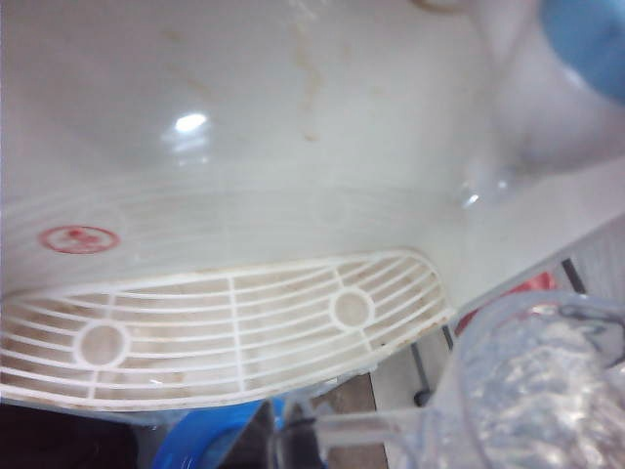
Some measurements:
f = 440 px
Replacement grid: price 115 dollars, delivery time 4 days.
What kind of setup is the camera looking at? It is looking closely at the white front of what appears to be a water dispenser, with a slotted tray below the tap.
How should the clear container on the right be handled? Hold it upright and grip it gently.
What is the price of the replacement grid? 115 dollars
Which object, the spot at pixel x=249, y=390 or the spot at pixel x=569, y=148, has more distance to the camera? spot at pixel x=249, y=390
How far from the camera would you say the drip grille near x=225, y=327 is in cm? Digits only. 22.2
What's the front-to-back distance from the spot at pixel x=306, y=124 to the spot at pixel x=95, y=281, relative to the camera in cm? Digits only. 8.2
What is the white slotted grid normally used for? It lets spilled drips drain through into a tray below.
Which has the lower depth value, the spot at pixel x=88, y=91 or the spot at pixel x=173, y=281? spot at pixel x=88, y=91
